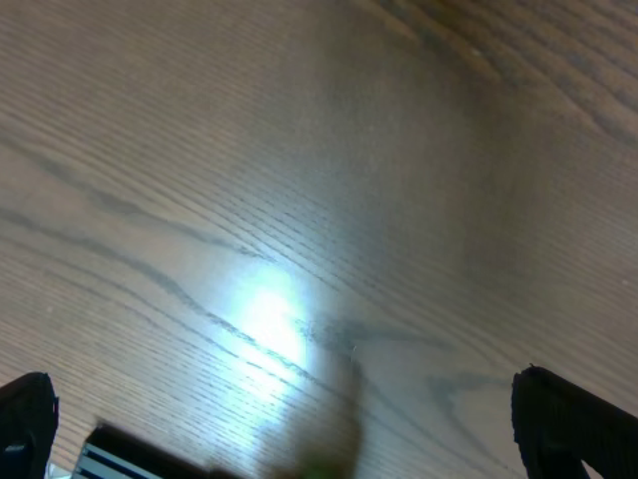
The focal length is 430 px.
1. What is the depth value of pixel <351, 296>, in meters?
0.329 meters.
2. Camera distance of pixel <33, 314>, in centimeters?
34.6 centimeters.
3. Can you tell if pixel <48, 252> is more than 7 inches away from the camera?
Yes.
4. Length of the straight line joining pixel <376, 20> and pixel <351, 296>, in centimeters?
19.3 centimeters.
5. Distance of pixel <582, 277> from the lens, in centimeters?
31.8 centimeters.
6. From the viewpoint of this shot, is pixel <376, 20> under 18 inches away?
Yes.
